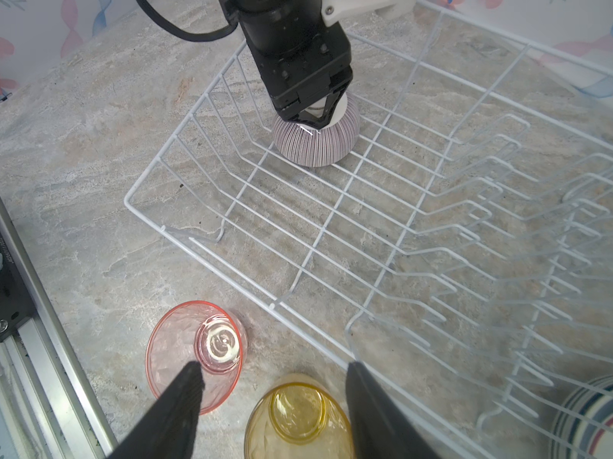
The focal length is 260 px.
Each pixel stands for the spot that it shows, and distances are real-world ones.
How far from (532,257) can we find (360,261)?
7.72 inches

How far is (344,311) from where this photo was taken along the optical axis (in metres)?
0.308

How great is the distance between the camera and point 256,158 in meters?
0.355

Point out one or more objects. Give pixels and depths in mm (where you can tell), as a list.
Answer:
- white wire dish rack (443, 131)
- pink tumbler (199, 354)
- pink-striped ribbed bowl (315, 139): 296 mm
- yellow tumbler (297, 413)

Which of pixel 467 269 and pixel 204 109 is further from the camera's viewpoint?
pixel 204 109

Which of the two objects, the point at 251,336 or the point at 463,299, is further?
the point at 463,299

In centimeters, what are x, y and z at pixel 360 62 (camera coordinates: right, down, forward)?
(7.8, -23.7, 40.3)

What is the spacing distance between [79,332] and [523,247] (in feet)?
1.777

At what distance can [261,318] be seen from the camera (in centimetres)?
30.1

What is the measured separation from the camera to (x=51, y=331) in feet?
0.929

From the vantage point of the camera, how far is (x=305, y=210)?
33.8 centimetres

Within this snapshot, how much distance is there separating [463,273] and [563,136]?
0.740 feet

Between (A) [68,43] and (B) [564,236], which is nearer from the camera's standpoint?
(B) [564,236]

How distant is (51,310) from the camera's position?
29.2 cm

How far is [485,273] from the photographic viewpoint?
326mm

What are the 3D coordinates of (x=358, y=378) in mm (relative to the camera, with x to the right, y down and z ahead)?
(16, 45, 85)

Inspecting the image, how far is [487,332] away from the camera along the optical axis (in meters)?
0.311

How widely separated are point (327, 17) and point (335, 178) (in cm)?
18.4
